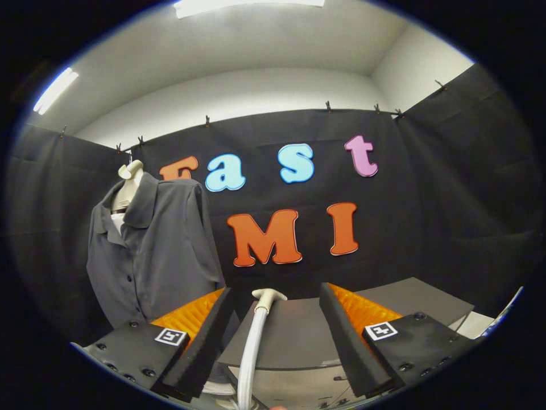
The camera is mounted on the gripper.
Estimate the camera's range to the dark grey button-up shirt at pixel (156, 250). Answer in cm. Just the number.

31.9

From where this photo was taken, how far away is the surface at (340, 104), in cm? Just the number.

155.5

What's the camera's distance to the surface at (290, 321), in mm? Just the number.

378

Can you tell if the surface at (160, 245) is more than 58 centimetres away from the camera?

No

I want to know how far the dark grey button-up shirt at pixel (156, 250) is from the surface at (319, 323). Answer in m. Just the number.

0.414

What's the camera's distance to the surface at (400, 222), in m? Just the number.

0.987

